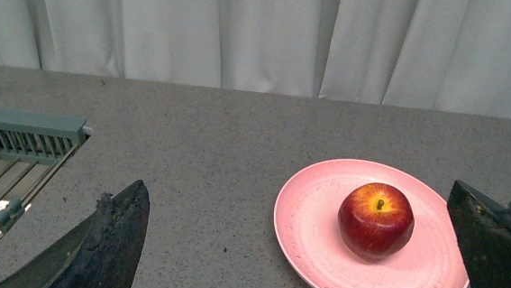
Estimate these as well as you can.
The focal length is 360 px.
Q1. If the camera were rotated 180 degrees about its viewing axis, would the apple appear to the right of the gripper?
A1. no

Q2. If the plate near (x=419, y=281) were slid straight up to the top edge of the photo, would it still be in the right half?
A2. yes

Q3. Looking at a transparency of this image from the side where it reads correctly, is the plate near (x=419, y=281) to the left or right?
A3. right

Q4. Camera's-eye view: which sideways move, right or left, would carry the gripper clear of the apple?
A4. left

